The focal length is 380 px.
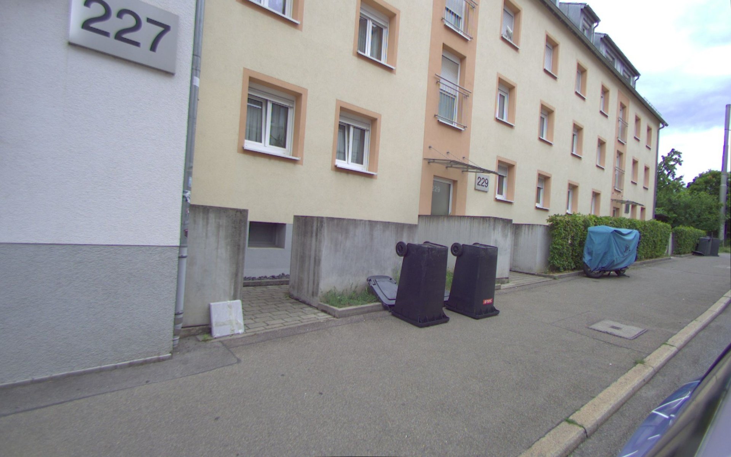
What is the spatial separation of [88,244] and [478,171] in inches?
418

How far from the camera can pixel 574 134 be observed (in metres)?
17.7

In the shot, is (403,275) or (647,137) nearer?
(403,275)

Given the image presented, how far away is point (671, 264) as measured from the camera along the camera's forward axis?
14600 millimetres

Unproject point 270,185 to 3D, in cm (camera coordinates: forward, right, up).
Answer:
(733, -174, 72)

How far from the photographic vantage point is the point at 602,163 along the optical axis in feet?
62.1

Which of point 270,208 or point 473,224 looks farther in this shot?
point 473,224

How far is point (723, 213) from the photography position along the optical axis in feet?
90.3

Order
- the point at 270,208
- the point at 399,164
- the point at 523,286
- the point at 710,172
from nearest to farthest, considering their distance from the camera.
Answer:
the point at 270,208 < the point at 523,286 < the point at 399,164 < the point at 710,172

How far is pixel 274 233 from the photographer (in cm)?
776

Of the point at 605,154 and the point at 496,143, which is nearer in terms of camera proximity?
the point at 496,143

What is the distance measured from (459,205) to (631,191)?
16963 millimetres

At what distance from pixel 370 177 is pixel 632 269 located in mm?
9294

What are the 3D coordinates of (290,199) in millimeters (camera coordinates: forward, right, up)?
(7617, -1416, 471)

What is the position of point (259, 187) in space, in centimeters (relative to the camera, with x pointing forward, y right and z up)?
(719, -193, 67)

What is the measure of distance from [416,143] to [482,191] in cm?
341

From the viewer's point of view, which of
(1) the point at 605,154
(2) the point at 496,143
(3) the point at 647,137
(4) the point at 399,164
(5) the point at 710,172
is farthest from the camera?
(5) the point at 710,172

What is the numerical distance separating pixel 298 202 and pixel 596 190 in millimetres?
17339

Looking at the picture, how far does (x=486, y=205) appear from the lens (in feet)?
40.4

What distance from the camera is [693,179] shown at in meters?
30.4

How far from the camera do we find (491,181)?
490 inches

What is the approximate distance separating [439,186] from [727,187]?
3065 cm

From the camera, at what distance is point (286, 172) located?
7.55 metres
